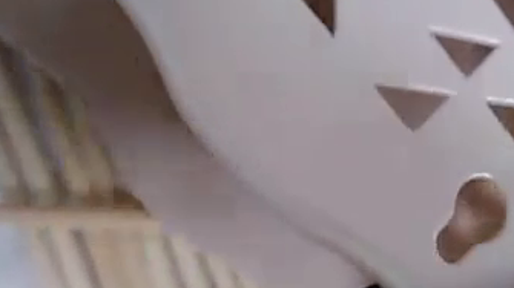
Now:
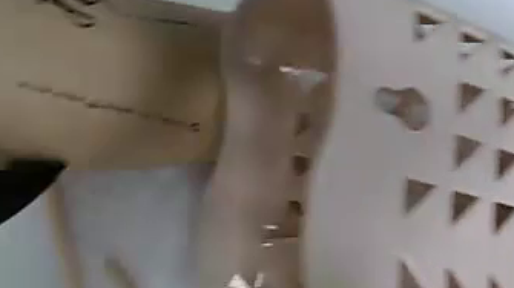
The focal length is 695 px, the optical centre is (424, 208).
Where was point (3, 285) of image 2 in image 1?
out of view
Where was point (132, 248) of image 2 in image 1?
out of view
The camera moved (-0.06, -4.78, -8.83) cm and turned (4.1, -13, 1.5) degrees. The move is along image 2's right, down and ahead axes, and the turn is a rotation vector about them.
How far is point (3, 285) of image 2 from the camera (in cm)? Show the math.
In image 1: out of view, so can't triangulate
Estimated depth: about 25.7 cm
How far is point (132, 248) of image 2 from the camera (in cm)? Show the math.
In image 1: out of view, so can't triangulate
Estimated depth: about 26.9 cm
